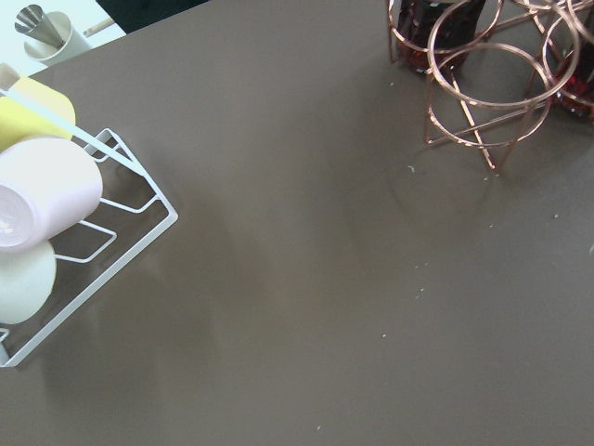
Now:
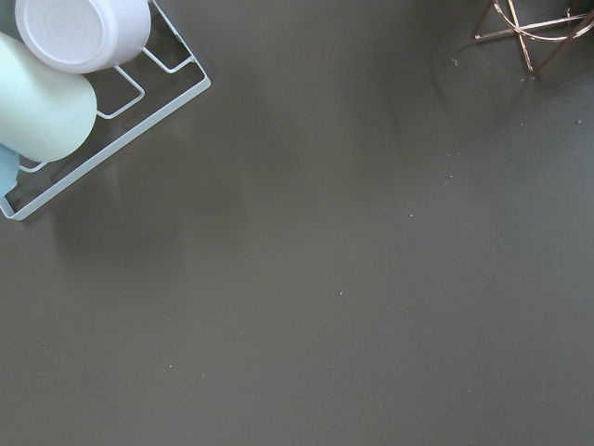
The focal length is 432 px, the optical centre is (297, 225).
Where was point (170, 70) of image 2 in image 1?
[137, 210]
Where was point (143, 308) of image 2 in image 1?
out of view
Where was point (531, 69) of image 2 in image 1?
[493, 166]
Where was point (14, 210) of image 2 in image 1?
[9, 356]
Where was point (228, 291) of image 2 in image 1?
[202, 431]
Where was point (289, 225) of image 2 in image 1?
[258, 355]
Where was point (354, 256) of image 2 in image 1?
[326, 386]
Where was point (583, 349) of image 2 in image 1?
out of view
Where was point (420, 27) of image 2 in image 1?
[373, 137]
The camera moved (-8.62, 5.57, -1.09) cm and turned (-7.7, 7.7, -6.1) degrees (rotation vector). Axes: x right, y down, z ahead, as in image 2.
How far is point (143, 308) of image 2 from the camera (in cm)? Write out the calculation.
In image 1: out of view, so can't triangulate
Depth by eye ≈ 39.2 cm
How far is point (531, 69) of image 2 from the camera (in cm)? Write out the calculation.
In image 1: (493, 166)
Lens distortion: small
Without the rotation = (493, 166) rotated by (7.7, -7.7, 6.1) degrees = (438, 128)
Shift in x = 438 - 531 = -93 px
Pixels from centre = 438 - 297 = 141 px
Depth = (focal length × move right - pixels from centre × move ahead) / shift = (432 × (-8.62) - 141 × (-1.09)) / (-93) = (-3723.84 - (-153.69)) / (-93) = -3570.15 / (-93) = 38.4 cm
